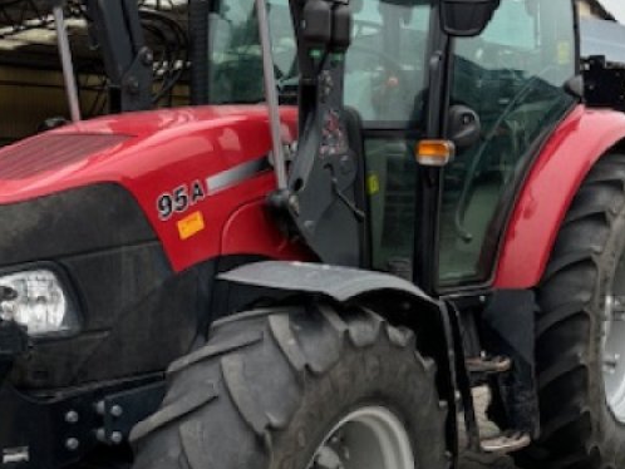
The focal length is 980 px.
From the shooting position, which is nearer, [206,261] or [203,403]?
[203,403]

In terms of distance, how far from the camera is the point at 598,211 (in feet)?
12.9

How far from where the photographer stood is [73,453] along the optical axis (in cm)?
257

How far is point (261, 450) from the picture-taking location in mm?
2307

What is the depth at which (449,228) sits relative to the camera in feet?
11.8

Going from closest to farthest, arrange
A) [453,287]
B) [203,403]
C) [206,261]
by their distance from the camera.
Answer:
1. [203,403]
2. [206,261]
3. [453,287]

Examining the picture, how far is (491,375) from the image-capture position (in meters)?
3.68

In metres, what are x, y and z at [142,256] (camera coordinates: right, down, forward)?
(-0.48, 0.06, 2.77)

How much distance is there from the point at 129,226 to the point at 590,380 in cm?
199

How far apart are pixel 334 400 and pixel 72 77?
1802mm

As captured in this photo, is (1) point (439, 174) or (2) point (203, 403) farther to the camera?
(1) point (439, 174)

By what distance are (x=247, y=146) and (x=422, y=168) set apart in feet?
2.24

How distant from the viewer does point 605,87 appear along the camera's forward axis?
249 inches

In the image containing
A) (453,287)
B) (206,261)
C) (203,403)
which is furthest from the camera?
(453,287)

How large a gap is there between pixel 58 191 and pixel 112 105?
1.04 meters

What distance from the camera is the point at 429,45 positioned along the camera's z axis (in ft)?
11.1

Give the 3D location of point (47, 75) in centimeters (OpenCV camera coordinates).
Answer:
(-593, -355, 2215)

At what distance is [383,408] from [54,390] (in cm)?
89

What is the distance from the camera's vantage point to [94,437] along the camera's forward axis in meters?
2.62

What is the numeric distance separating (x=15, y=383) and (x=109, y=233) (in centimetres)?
47

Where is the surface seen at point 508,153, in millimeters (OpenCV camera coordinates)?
(774, -319, 3852)

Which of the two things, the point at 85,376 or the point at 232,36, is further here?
the point at 232,36

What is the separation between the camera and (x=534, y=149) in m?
3.95
